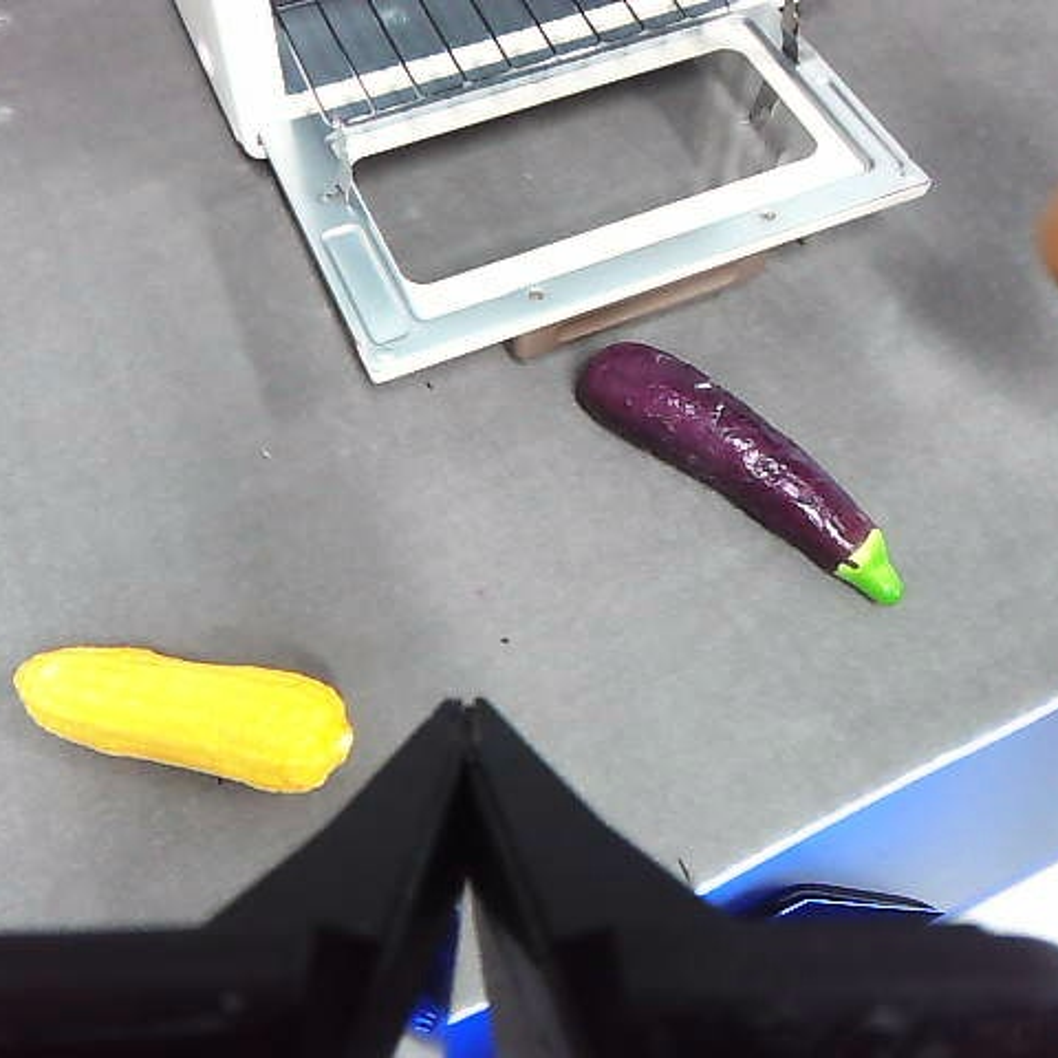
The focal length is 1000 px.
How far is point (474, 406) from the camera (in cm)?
48.4
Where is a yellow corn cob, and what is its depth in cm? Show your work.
Pixel: (184, 717)
Edge pixels: (16, 691), (353, 742)
Size in the image = √((353 - 16)² + (742 - 691)²) = 341 px
Actual size ≈ 13.3 cm
Distance = focal length × actual size / size in the image = 1000 × 13.3 / 341 = 39.0 cm
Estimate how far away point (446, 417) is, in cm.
48.2
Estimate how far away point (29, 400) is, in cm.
48.1
